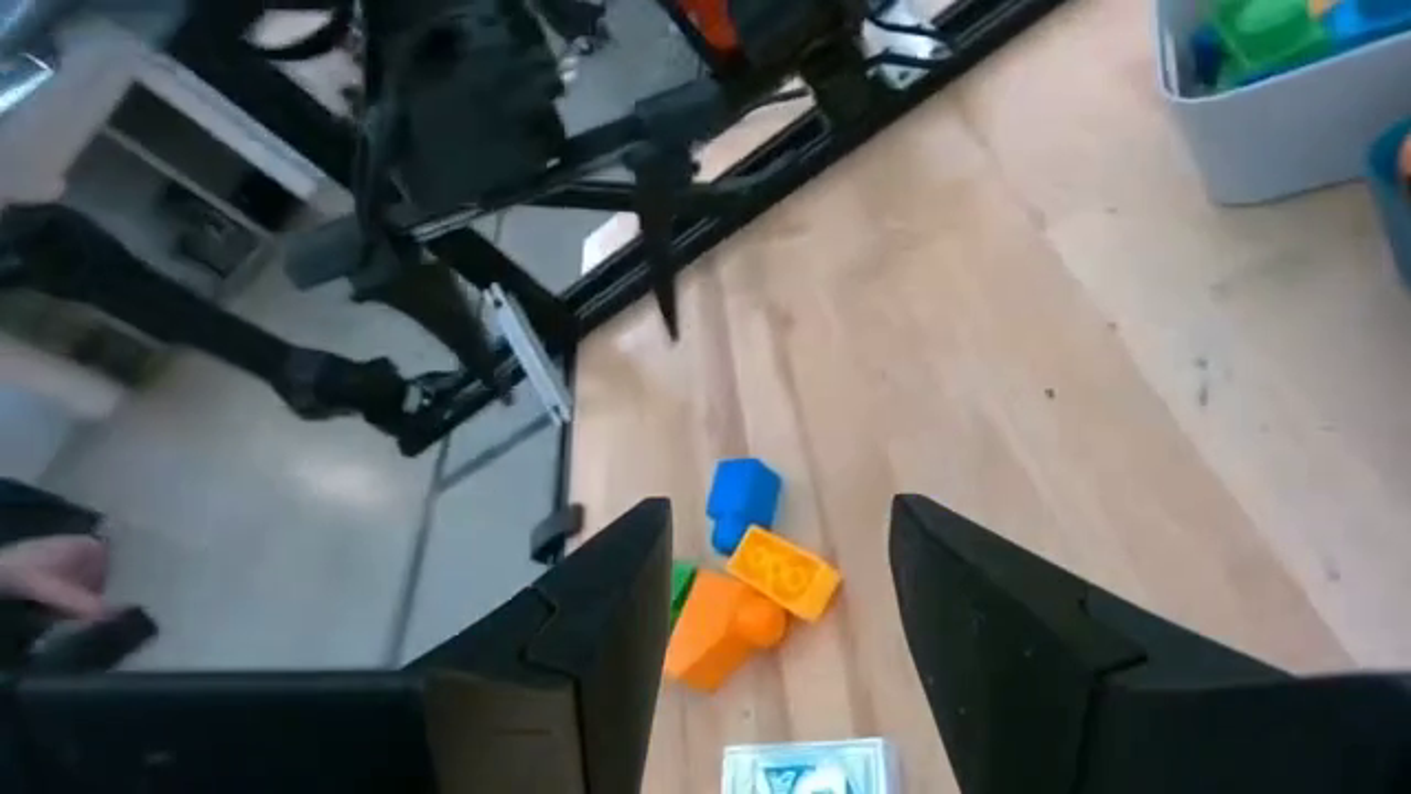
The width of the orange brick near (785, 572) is 3.1 cm.
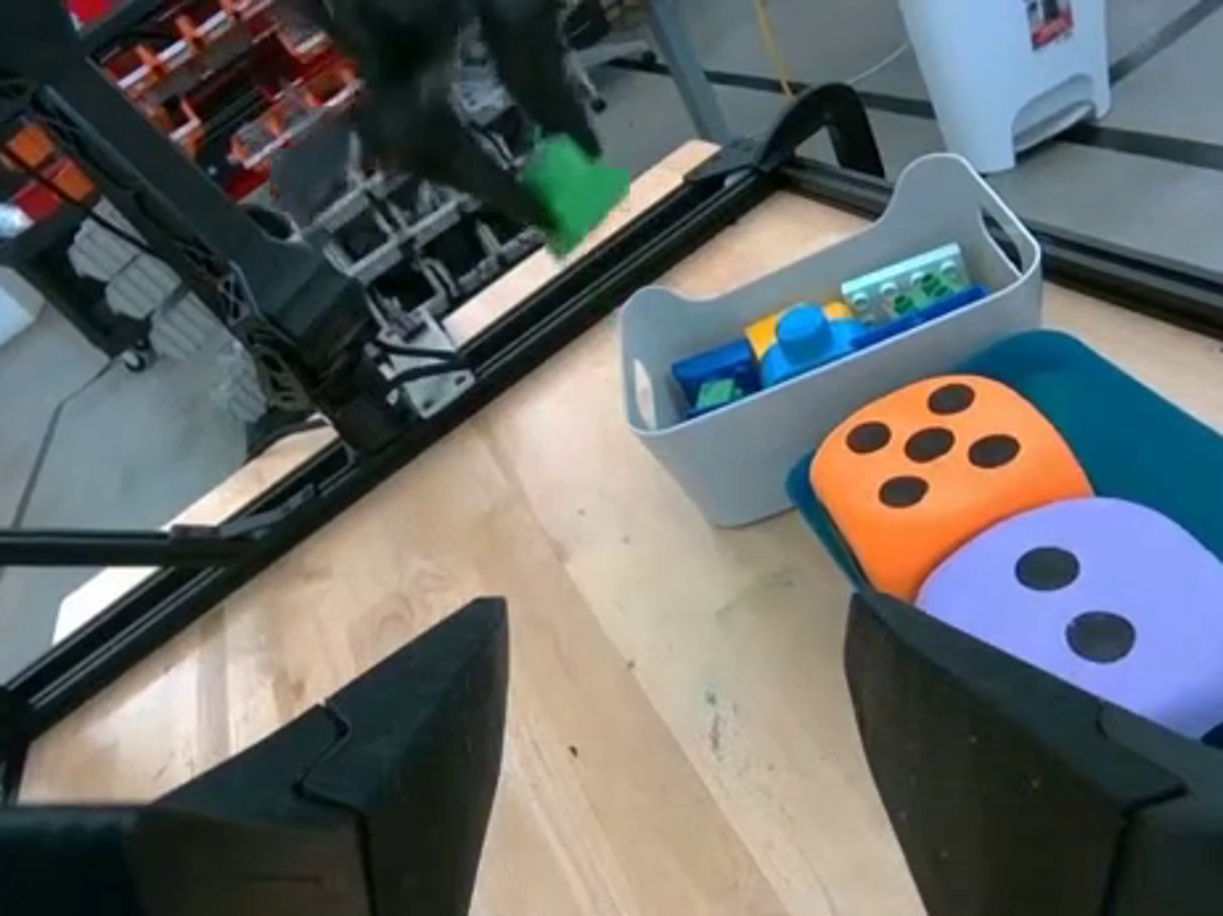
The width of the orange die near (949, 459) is 7.8 cm.
